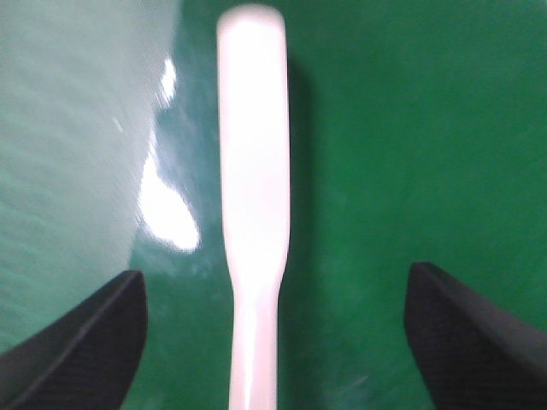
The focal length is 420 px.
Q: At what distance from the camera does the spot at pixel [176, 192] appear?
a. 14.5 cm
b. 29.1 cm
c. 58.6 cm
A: b
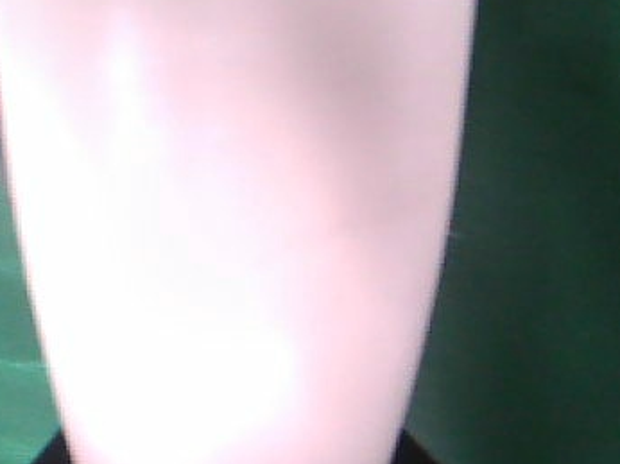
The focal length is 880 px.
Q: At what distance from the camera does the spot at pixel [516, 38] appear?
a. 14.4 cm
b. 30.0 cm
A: a
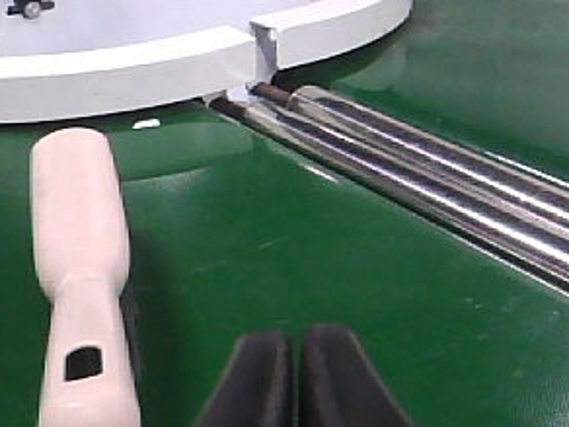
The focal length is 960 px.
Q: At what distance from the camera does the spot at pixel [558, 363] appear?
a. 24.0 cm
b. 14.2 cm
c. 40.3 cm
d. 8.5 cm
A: c
